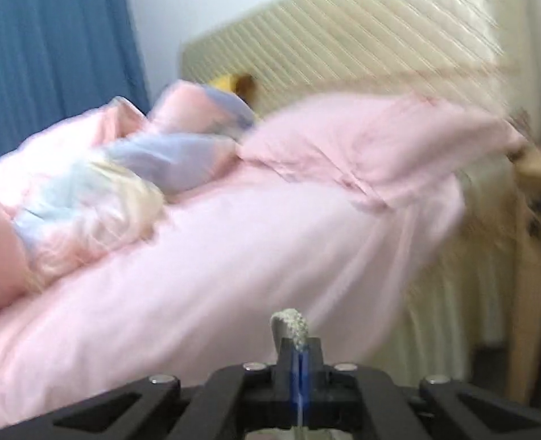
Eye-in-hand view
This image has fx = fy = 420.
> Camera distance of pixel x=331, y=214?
62.9 cm
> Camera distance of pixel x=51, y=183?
86.6 cm
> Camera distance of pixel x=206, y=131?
122.4 cm
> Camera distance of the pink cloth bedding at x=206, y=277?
52.7 cm
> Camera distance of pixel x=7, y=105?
230.1 cm
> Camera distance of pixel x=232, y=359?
48.7 cm
